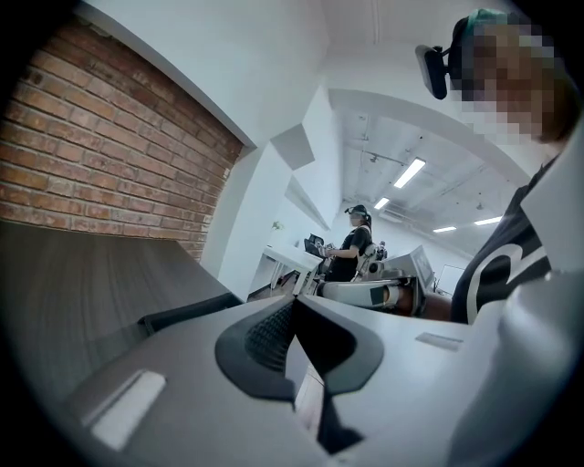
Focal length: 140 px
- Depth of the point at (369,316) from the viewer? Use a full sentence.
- The estimated depth of the point at (369,316) from the camera is 3.0 inches.
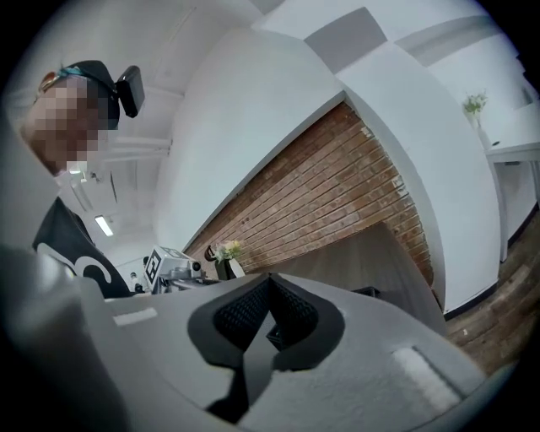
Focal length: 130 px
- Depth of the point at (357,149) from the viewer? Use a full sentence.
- The estimated depth of the point at (357,149) from the camera is 21.4 inches.
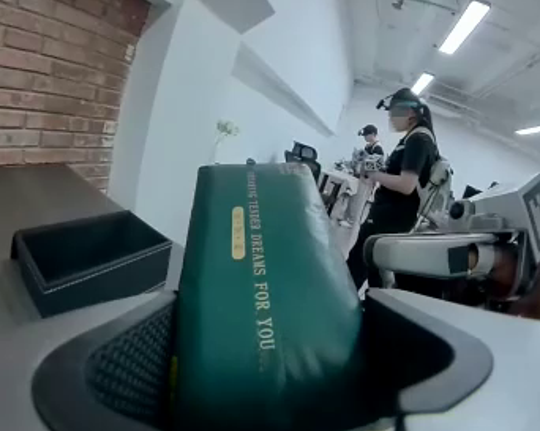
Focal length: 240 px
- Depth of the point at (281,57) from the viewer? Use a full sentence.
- The estimated depth of the point at (281,57) from the camera is 56.4 inches.
